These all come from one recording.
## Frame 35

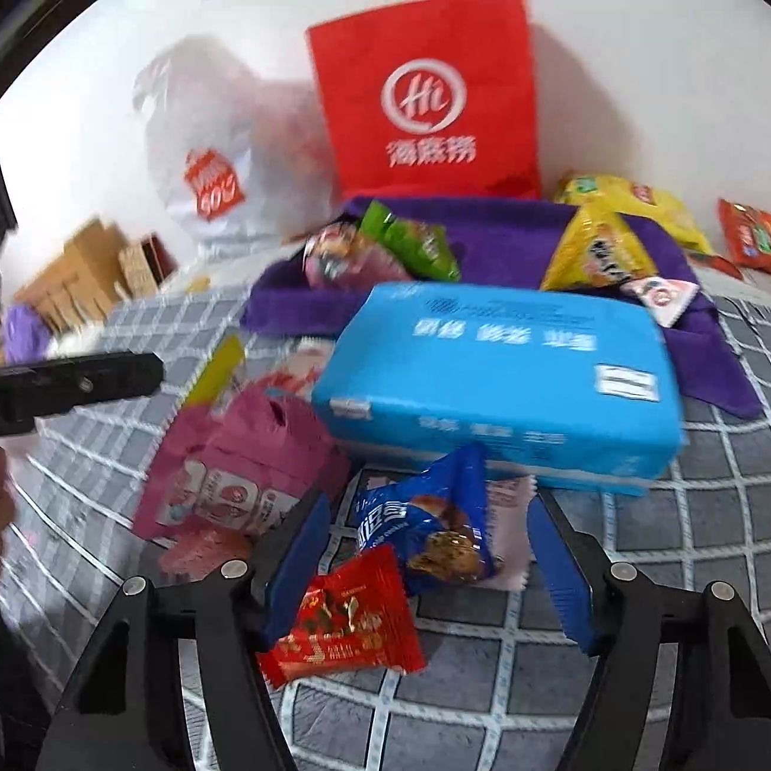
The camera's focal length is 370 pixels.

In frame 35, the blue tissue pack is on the right.
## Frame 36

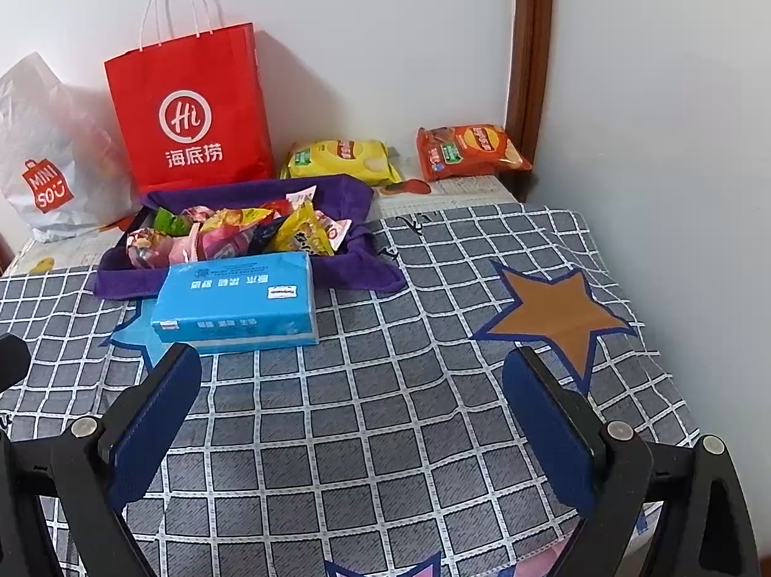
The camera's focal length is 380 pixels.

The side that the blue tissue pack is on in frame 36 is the left.
